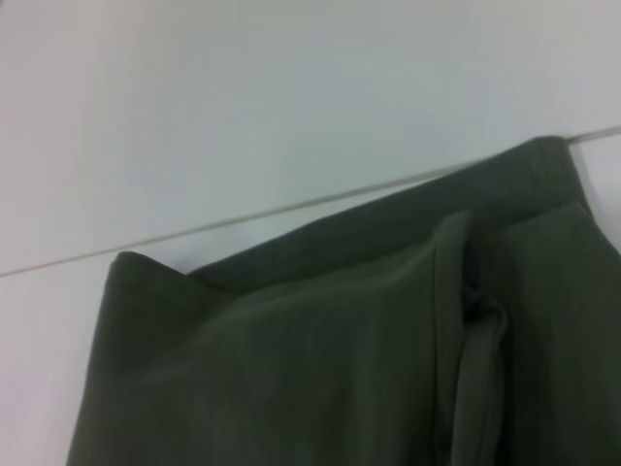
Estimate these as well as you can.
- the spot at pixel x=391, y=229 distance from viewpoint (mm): 303
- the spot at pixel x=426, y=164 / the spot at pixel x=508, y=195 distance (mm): 56
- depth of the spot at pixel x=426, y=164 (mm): 322
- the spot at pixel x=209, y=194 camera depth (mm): 408
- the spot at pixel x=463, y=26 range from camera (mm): 358
